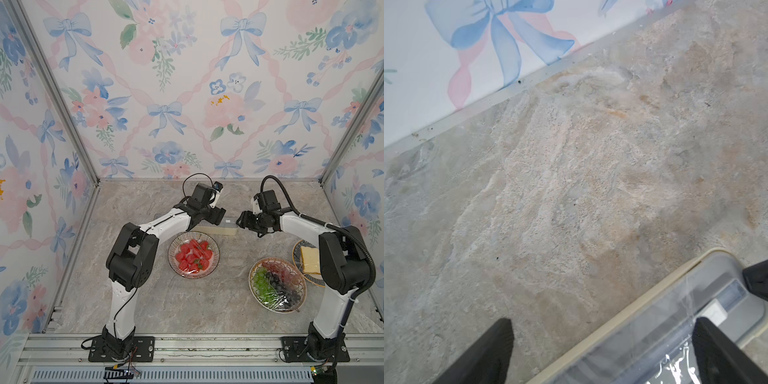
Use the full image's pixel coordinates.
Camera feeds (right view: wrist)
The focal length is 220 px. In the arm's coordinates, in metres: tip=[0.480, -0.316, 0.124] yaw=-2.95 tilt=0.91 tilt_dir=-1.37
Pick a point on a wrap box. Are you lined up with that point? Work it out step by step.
Wrap box: pixel (724, 269)
Spot straight below the gripper: (606, 318)
Offset right in the picture: about 0.080 m
Offset up in the picture: about 0.029 m
Picture right, in the arm's axes = (cos(yaw), sin(yaw)) = (cos(-2.95), sin(-2.95)) = (-0.982, -0.190)
Picture up, in the arm's axes = (-sin(yaw), cos(yaw)) = (0.190, -0.982)
Move = offset right * picture right + offset up * picture up = 0.080 * (-0.982, -0.190) + 0.029 * (0.190, -0.982) = (-0.073, -0.044) m
Target = tip + move = (0.480, -0.316) + (-0.073, -0.044) = (0.407, -0.360) m
Length of the move = sqrt((-0.073)^2 + (-0.044)^2) = 0.085 m
Lined up (within 0.02 m)? 0.085 >= 0.02, so no
